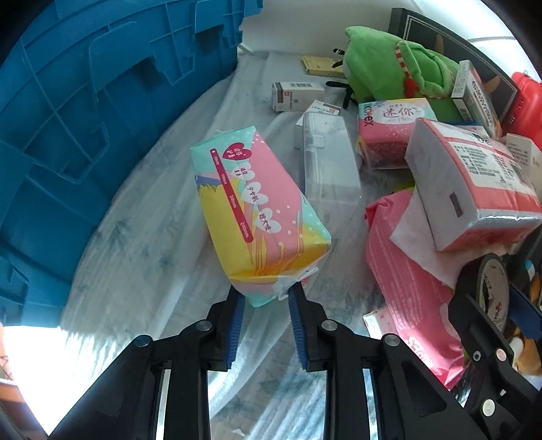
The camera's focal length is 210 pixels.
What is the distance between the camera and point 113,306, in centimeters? 11.8
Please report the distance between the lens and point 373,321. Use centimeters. 10.7
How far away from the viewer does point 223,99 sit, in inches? 8.3
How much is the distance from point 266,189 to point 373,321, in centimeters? 10.0
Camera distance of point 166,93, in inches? 6.5
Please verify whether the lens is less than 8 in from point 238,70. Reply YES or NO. NO
